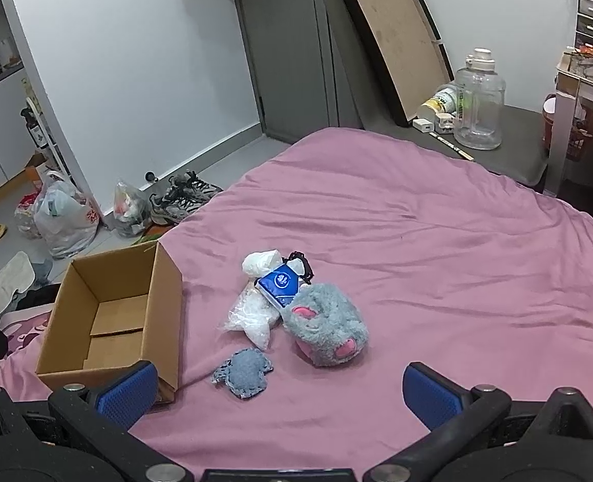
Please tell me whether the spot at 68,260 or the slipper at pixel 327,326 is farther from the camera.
The spot at 68,260 sits farther back.
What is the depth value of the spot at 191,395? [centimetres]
Approximately 41.9 cm.
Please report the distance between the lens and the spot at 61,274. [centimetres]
Maybe 131.9 cm.
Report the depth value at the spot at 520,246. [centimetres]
It's about 49.9 cm away.
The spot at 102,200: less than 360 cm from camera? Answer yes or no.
Yes
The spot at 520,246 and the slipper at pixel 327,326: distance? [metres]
About 0.332 m, straight-line.
